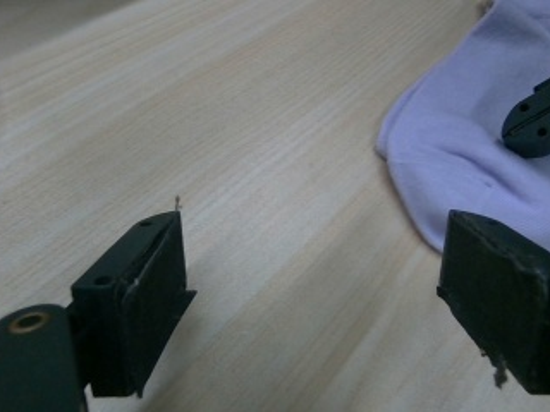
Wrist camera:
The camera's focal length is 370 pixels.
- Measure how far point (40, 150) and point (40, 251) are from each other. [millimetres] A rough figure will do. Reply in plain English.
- 36 mm
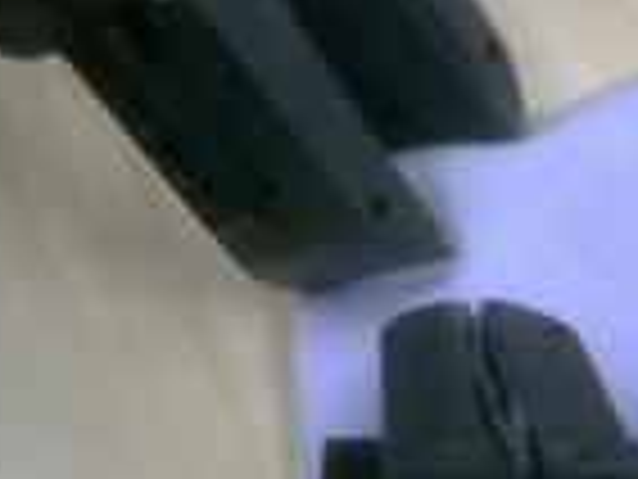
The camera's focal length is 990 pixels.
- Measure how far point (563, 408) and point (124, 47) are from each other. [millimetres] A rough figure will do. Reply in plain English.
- 55 mm
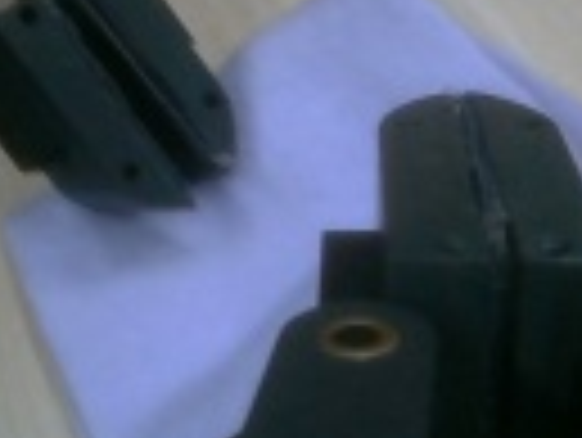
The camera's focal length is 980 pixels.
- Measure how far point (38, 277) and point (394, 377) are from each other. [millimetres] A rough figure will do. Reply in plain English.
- 124 mm
